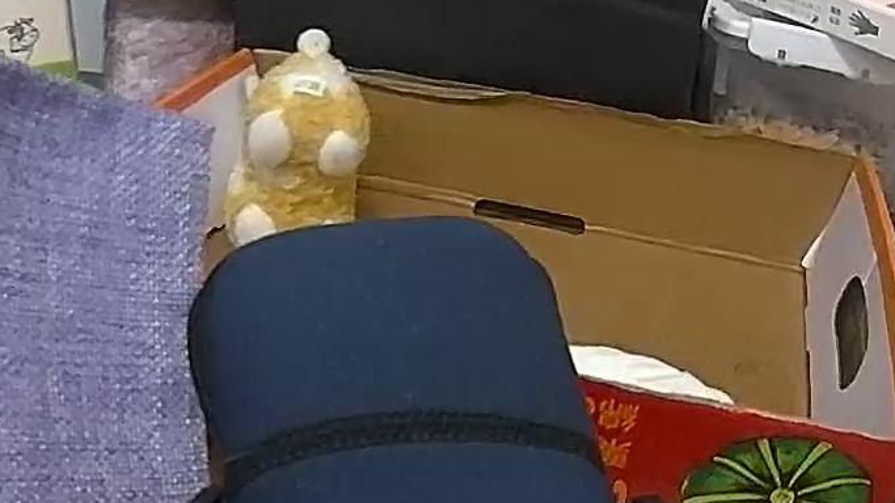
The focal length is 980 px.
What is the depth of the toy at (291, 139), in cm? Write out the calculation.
True span ≈ 5.0 cm
Edge pixels: (245, 131), (364, 153)
Span in the image = sqrt((364 - 245)^2 + (153 - 131)^2) = 121 px
Depth = focal length * true span / span in the image = 980 * 5.0 / 121 = 40.5 cm
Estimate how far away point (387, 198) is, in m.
0.52
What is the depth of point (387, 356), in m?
0.14
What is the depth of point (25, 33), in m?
0.54
